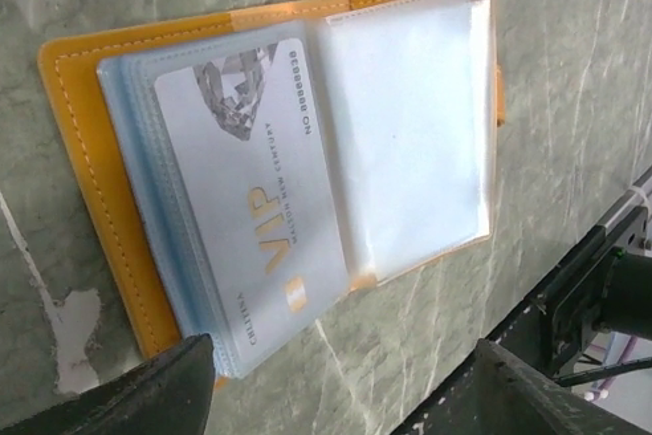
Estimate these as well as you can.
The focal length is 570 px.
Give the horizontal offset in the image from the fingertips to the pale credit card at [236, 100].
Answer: left: 2.9 centimetres
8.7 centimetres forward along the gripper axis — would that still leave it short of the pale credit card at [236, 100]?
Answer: nope
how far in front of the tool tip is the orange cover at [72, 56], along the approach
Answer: around 3.7 centimetres
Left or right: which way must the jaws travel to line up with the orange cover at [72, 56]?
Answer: left
